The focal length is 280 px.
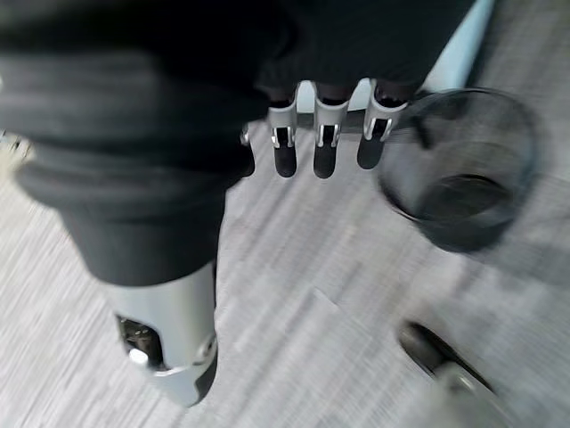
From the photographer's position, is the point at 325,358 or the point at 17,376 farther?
the point at 17,376

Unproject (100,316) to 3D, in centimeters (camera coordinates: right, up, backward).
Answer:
(-76.6, -39.8, -125.1)

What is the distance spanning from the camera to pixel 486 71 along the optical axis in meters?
0.617

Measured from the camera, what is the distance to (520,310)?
495mm

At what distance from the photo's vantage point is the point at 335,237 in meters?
0.708

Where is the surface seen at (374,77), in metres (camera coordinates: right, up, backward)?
(0.023, 0.034, -0.064)

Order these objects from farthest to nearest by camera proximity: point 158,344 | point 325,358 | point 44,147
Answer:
point 325,358 > point 158,344 > point 44,147

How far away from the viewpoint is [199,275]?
0.064 meters

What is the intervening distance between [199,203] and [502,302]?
644 millimetres

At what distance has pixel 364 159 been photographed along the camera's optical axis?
184mm

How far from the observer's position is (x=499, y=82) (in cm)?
59.6

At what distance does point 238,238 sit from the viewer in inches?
35.54

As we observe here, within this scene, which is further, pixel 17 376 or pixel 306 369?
pixel 17 376

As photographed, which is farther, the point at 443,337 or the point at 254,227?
the point at 254,227

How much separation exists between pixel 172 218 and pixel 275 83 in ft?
0.126

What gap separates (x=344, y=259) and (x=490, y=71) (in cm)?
51.7

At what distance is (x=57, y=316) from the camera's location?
1474 mm

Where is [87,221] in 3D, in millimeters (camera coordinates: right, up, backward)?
(-32, 1, -49)

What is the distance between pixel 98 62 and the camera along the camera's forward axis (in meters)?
0.037

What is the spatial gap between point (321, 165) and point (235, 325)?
2.315 ft

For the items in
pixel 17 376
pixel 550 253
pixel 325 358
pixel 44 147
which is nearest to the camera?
pixel 44 147

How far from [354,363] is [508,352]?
274 millimetres

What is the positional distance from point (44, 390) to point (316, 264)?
1.553 metres
